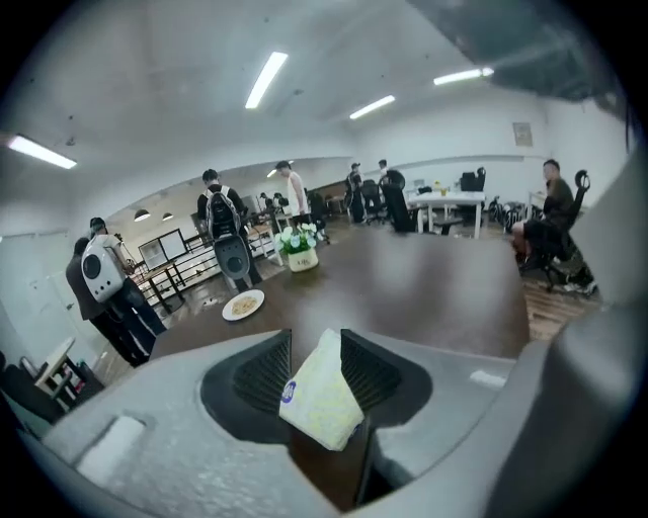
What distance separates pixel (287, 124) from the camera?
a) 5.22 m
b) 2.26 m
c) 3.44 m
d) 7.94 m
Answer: c
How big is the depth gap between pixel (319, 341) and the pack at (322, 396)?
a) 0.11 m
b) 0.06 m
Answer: a
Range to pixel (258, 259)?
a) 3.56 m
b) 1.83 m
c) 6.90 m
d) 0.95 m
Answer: a
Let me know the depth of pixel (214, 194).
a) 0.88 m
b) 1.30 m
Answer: b
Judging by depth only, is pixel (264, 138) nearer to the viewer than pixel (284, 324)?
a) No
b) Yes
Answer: a
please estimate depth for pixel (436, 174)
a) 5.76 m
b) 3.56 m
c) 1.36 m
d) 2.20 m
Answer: b
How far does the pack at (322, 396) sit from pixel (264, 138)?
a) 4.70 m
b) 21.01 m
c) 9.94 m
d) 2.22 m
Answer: a
